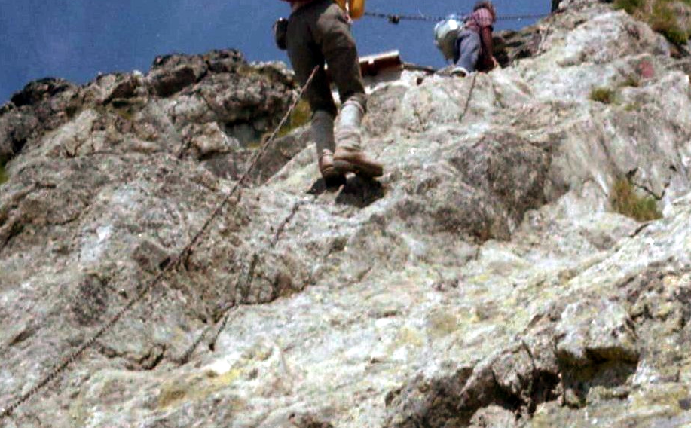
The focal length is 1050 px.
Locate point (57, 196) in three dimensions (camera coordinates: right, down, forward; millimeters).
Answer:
(-2609, -161, 9400)

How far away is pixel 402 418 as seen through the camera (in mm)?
5323

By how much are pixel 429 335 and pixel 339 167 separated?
3026 millimetres

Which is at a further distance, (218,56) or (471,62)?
(218,56)

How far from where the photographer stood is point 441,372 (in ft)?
17.8

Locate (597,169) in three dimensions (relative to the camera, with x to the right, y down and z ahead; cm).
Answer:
(268, -48, 1132)

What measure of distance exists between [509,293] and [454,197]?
2504 millimetres

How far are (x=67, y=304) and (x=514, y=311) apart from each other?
3527mm

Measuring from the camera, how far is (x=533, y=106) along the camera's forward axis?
1235 cm

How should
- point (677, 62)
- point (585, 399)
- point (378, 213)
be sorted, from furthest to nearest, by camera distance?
point (677, 62)
point (378, 213)
point (585, 399)

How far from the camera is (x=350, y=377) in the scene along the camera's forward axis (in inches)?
269

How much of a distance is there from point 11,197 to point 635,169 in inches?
261

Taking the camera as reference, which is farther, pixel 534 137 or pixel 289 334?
pixel 534 137

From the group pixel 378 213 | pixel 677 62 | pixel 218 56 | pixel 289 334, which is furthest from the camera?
pixel 218 56

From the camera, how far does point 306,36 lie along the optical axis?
35.4 feet

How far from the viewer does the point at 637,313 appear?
509cm

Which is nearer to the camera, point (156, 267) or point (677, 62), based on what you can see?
point (156, 267)

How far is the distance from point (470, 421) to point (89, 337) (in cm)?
376

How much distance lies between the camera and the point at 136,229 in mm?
8981

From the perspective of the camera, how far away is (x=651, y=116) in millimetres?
12599

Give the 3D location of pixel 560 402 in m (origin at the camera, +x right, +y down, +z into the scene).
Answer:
(0.98, 0.86, 4.87)

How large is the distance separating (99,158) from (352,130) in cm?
245

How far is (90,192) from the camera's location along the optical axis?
9.48m
